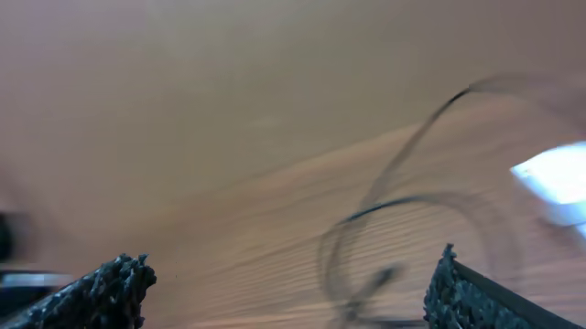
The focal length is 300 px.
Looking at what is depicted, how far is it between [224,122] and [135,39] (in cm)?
24.3

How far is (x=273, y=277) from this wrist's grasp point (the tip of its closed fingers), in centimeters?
30.6

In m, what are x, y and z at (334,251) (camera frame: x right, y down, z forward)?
(0.056, 0.111, 0.372)

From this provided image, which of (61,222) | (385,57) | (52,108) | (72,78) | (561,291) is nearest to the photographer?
(561,291)

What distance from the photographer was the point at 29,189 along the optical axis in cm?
85.1

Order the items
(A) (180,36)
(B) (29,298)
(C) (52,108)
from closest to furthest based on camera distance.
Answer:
(B) (29,298) → (A) (180,36) → (C) (52,108)

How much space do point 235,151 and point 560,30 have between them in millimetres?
630

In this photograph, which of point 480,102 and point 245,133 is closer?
point 480,102

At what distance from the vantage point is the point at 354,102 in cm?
58.8

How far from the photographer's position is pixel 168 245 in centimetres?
57.7

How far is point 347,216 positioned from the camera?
1.382ft

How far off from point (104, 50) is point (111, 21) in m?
0.065

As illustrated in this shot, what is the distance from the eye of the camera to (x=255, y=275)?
39.5 centimetres

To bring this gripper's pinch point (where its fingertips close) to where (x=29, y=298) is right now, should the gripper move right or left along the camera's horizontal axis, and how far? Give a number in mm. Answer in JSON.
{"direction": "left", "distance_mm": 284}

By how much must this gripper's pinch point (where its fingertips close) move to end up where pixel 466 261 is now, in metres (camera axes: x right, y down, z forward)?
(0.170, 0.061, 0.190)

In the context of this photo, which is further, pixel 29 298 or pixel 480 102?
pixel 480 102

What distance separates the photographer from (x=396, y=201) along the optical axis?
40.4 cm

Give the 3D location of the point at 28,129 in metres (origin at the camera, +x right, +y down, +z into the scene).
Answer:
(-0.666, -0.086, 0.749)

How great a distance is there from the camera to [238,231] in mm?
511

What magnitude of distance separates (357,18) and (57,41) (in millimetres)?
628

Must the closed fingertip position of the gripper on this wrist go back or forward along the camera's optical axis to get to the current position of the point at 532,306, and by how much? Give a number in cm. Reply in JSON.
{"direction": "back", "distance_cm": 3.2}

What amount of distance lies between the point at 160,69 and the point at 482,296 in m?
0.677

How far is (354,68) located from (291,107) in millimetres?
145

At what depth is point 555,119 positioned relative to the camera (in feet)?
1.351

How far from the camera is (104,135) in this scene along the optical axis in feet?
2.367

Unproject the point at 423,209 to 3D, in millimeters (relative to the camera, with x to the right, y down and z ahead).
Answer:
(166, 58, 369)

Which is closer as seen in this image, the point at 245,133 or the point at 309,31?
the point at 309,31
